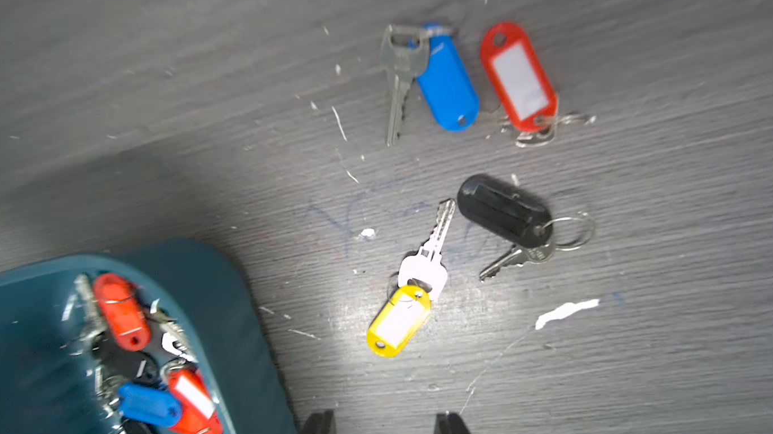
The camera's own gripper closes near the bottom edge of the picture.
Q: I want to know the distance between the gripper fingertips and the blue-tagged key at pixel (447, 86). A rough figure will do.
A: 14 centimeters
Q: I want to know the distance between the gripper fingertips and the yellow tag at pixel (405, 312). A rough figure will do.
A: 12 centimeters
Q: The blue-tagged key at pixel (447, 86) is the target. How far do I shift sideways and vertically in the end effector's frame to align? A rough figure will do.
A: 2 centimeters to the right, 6 centimeters up
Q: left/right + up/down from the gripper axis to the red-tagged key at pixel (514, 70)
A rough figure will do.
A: 5 centimeters to the right, 7 centimeters up
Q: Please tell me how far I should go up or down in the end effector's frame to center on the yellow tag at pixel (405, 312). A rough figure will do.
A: 5 centimeters down
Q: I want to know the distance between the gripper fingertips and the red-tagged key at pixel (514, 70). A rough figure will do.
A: 15 centimeters
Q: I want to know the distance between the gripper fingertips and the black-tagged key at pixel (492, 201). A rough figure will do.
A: 12 centimeters
